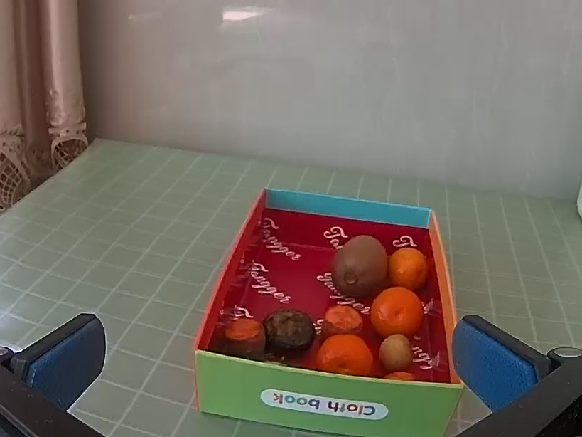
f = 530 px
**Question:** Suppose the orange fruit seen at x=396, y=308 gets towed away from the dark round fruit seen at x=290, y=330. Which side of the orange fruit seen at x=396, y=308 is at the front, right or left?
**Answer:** Right

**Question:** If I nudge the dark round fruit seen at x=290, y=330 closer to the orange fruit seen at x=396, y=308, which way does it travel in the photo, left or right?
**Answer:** Right

